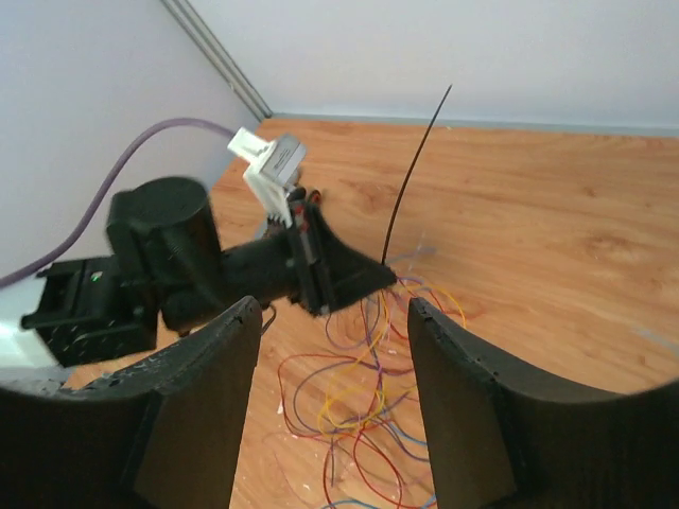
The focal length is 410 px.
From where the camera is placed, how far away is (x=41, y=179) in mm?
716

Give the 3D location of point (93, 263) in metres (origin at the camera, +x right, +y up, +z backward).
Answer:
(-0.195, -0.009, -0.329)

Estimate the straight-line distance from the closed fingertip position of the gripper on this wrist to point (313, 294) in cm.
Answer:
20.1

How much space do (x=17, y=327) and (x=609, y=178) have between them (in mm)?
578

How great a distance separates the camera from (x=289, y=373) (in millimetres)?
536

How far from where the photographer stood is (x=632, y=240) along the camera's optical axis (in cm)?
41.6

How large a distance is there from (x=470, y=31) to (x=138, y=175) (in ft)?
2.164

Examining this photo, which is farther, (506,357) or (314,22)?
(314,22)

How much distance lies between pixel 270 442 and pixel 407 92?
55.8cm

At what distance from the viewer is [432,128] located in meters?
0.654

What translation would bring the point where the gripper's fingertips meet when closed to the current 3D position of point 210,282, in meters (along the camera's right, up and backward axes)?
(-0.089, -0.004, -0.162)

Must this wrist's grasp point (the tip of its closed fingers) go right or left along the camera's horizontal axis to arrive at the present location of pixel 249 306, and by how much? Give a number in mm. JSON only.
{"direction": "left", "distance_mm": 21}

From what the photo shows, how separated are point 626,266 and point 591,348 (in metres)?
0.093

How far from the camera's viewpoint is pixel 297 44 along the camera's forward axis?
0.719m

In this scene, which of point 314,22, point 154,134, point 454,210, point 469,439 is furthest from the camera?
point 154,134

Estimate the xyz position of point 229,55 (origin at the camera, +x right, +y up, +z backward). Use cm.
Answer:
(-22.8, 41.9, -87.4)

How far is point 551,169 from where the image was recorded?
507mm

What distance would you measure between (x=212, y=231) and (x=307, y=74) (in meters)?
0.584

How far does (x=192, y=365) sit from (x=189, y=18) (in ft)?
2.989

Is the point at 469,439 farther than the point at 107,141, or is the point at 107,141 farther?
the point at 107,141

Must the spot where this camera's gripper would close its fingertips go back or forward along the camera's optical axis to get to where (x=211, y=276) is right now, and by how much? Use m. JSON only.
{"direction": "forward", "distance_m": 0.159}

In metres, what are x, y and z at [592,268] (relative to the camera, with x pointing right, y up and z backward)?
(0.263, -0.017, -0.420)

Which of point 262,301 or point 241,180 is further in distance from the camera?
point 241,180

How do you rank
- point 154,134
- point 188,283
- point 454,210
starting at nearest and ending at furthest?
point 188,283, point 454,210, point 154,134

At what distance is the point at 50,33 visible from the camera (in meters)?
0.677

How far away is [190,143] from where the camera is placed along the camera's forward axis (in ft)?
2.913

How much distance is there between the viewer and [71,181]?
74.8 cm
